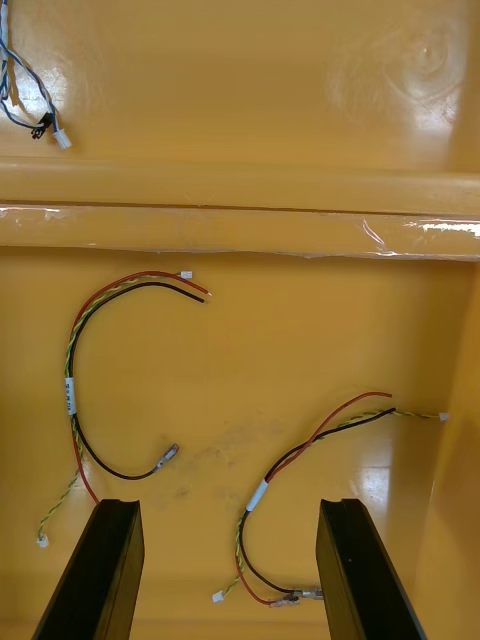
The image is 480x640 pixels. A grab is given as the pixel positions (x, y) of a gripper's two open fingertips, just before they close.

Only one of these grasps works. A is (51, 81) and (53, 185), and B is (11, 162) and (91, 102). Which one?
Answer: B

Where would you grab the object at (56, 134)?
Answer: [[23, 155], [82, 114]]

